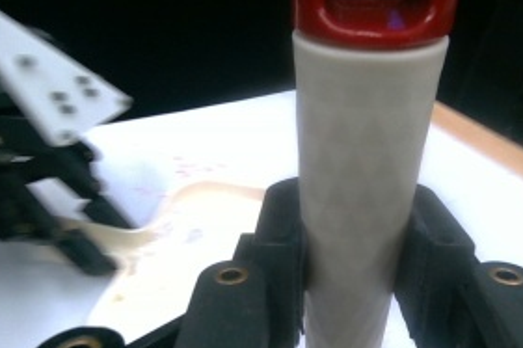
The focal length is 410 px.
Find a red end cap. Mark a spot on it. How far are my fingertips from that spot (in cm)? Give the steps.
Where the fingertips would meet: pixel (345, 224), depth ≈ 11.2 cm
Red end cap: pixel (401, 21), depth ≈ 6.1 cm
Forward = object depth - fingertip depth = 6.1 - 11.2 = -5.1 cm
Right of the fingertips ≈ 0.4 cm
Down from the fingertips ≈ -3.4 cm
Straight-line distance = √(forward² + right² + down²) = √((-5.1)² + 0.4² + (-3.4)²) = 6.1 cm
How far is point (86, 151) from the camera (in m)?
0.28
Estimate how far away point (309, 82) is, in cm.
6.8
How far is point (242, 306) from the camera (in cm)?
6.4
